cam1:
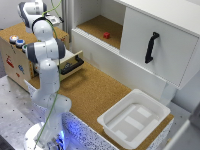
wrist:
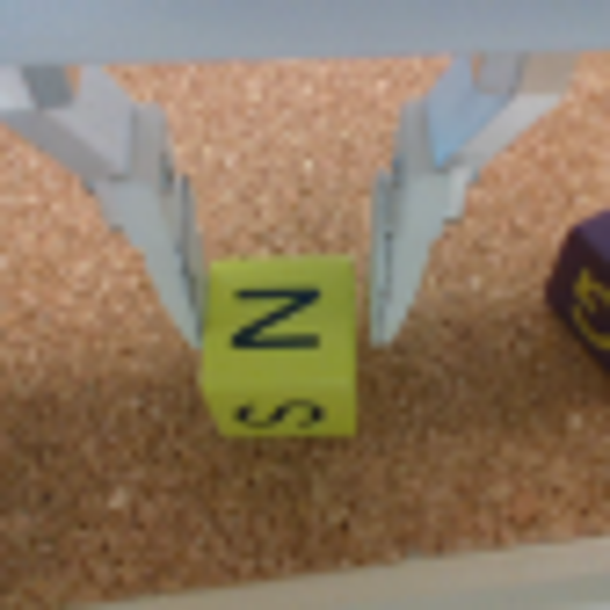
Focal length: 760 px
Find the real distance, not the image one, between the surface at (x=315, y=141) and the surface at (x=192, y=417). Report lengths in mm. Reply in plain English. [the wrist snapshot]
100 mm

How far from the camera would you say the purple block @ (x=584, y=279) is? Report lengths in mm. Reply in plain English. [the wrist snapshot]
189 mm.

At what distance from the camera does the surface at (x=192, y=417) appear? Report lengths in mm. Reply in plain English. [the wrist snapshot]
About 202 mm from the camera.

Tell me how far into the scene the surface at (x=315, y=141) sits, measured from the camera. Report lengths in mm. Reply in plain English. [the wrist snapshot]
Around 248 mm.

